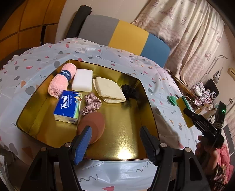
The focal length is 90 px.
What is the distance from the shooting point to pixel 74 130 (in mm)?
167

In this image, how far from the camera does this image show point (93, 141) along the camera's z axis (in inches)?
5.68

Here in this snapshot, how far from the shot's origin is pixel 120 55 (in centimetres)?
63.4

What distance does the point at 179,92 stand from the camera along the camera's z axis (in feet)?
2.06

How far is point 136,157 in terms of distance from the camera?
17.4 cm

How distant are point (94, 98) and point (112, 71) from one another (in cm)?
14.1

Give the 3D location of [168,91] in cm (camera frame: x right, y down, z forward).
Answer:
(35.4, -7.4, 52.9)

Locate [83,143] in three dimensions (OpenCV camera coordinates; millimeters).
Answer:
(-33, 43, 83)

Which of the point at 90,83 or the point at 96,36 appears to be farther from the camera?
the point at 96,36

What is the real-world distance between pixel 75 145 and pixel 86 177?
4.09 inches

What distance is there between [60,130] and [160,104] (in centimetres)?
40.2

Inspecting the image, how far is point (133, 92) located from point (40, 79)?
1.028 feet

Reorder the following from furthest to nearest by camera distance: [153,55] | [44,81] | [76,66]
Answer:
1. [153,55]
2. [76,66]
3. [44,81]

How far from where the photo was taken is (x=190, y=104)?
1461mm

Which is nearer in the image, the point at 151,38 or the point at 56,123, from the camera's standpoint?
the point at 56,123

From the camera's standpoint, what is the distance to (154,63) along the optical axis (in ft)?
2.53

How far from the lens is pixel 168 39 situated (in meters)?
0.82
